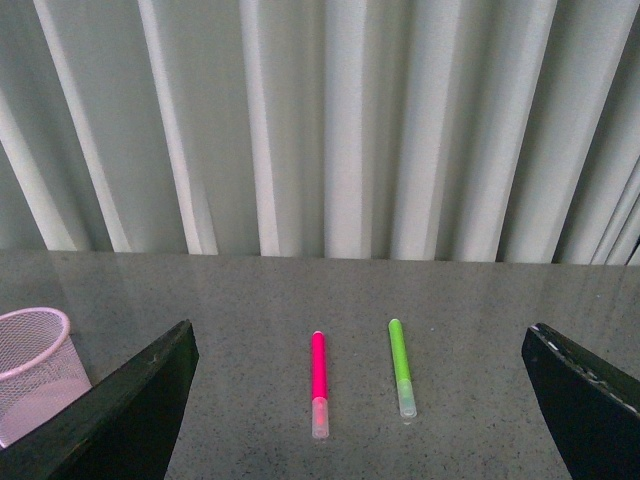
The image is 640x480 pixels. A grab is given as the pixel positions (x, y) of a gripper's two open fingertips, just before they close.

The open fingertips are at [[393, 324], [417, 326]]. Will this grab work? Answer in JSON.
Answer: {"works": false, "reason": "slips"}

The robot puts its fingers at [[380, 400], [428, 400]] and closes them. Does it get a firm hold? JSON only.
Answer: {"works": false, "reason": "off_balance"}

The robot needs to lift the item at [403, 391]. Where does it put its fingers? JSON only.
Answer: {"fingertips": [[383, 365], [416, 365]]}

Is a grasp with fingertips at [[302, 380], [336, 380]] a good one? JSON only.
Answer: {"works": true}

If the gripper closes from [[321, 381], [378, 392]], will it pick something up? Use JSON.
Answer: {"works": false, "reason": "finger_hits_object"}

